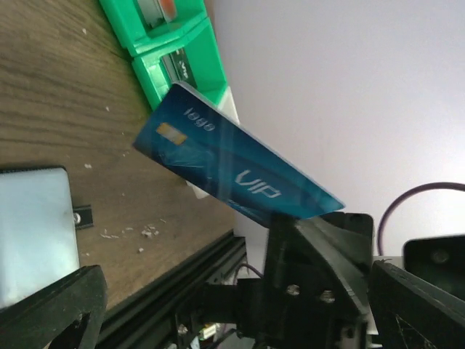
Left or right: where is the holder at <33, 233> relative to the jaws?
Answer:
left
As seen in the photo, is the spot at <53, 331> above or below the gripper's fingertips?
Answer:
below
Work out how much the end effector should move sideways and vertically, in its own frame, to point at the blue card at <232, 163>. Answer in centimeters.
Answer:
0.2 centimeters left, 2.7 centimeters up
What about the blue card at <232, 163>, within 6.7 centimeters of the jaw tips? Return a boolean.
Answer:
true
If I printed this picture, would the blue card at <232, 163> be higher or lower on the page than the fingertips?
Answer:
higher
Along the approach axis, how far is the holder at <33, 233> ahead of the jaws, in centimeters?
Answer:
10.9 centimeters
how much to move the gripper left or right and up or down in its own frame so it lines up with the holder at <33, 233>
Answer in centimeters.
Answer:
15.9 centimeters left, 6.1 centimeters down
